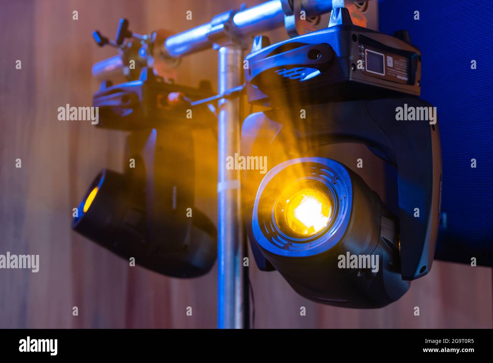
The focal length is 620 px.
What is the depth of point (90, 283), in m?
1.258
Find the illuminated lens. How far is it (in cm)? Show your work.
Location: (307, 211)
Edge pixels: (287, 223), (329, 199)
Apparent size = sqrt((329 - 287)^2 + (223 - 199)^2) = 48 px
Real size: about 6.4 cm
Depth = focal length * real size / apparent size = 620 * 6.4 / 48 = 82.7 cm
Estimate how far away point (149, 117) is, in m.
1.074
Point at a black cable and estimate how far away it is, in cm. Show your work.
Location: (252, 303)
Edge pixels: (249, 277), (254, 328)
Apparent size = sqrt((254 - 249)^2 + (328 - 277)^2) = 51 px
Real size: about 8.8 cm
Depth = focal length * real size / apparent size = 620 * 8.8 / 51 = 107.0 cm
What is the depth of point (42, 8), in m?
1.240
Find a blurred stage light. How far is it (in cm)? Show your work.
Location: (152, 184)
Edge pixels: (143, 70), (157, 271)
Apparent size = sqrt((157 - 143)^2 + (271 - 70)^2) = 201 px
Real size: about 35.8 cm
Depth = focal length * real size / apparent size = 620 * 35.8 / 201 = 110.4 cm
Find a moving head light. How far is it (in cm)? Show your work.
Location: (330, 190)
Edge pixels: (332, 13), (354, 306)
Apparent size = sqrt((354 - 332)^2 + (306 - 13)^2) = 294 px
Real size: about 38.3 cm
Depth = focal length * real size / apparent size = 620 * 38.3 / 294 = 80.8 cm
